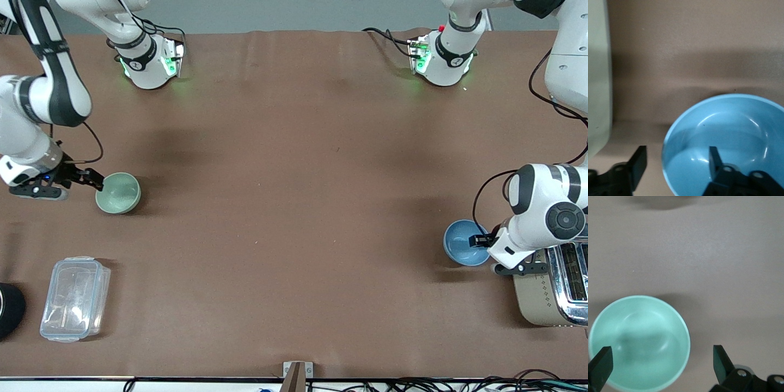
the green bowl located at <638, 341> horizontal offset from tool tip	Left 4.4 centimetres
